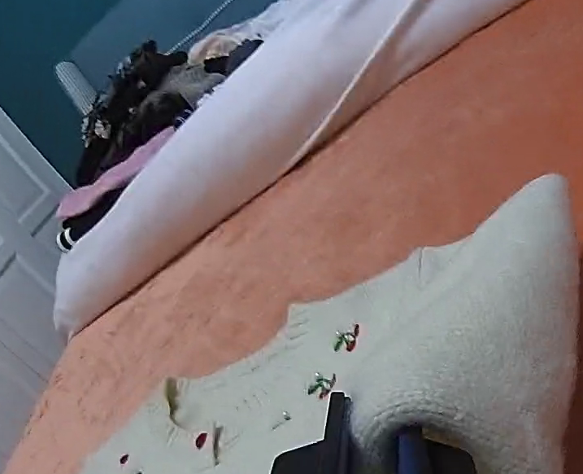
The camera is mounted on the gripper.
For this image, is the camera closer to the spot at (15, 395) or not, when compared with the spot at (61, 287)?
A: No
B: Yes
Answer: A: No
The spot at (278, 68) vs the spot at (232, 2): is the first one farther from the camera?
A: Yes
B: No
Answer: B: No
Estimate the distance between the camera and the spot at (78, 30).
A: 0.322 m
B: 0.958 m
C: 1.653 m
D: 0.555 m
Answer: C: 1.653 m
What distance is the spot at (279, 389) from the camera at?
A: 0.190 m
B: 0.312 m
C: 0.116 m
Answer: B: 0.312 m
Give an estimate of the distance between the spot at (279, 389) and the spot at (232, 2).
A: 0.672 m
B: 1.432 m
Answer: B: 1.432 m
